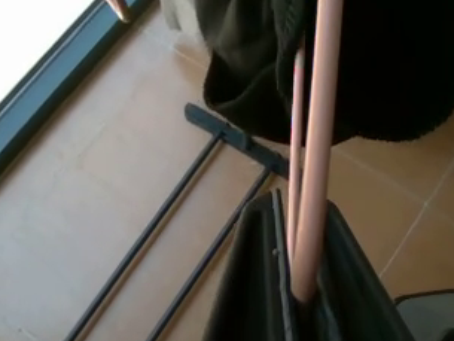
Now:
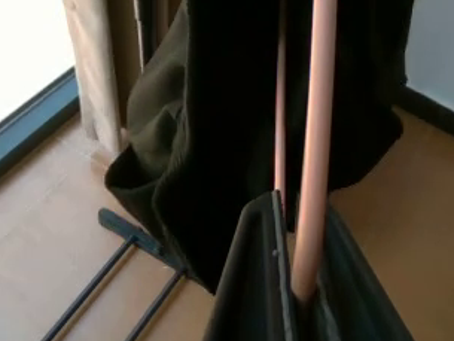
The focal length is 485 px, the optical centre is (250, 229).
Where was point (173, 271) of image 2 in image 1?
[262, 167]
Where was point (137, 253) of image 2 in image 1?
[225, 149]
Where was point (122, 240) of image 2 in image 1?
[210, 136]
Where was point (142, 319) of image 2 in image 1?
[232, 216]
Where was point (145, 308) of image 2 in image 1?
[235, 206]
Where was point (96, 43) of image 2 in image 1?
out of view
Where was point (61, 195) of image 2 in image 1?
[147, 90]
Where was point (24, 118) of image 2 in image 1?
[104, 7]
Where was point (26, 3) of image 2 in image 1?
out of view
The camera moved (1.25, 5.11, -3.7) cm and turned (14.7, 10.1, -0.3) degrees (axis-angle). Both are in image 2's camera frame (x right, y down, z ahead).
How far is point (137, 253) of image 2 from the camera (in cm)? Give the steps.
In image 1: (225, 149)
Lens distortion: small
Corrected for the turn = (225, 149) rotated by (-14.7, -10.1, 0.3) degrees = (138, 274)
Parallax in y = 274 - 253 = 21 px
Pixels from centre = 274 - 229 = 45 px
Depth = (focal length * move down - pixels from centre * move ahead) / parallax = (485 * 5.11 - 45 * (-3.7)) / 21 = (2478.35 - (-166.5)) / 21 = 2644.85 / 21 = 125.9 cm
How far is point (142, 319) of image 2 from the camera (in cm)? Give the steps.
In image 1: (232, 216)
Lens distortion: small
Corrected for the turn = (232, 216) rotated by (-14.7, -10.1, 0.3) degrees = (142, 344)
Parallax in y = 344 - 319 = 25 px
Pixels from centre = 344 - 229 = 115 px
Depth = (focal length * move down - pixels from centre * move ahead) / parallax = (485 * 5.11 - 115 * (-3.7)) / 25 = (2478.35 - (-425.5)) / 25 = 2903.85 / 25 = 116.2 cm
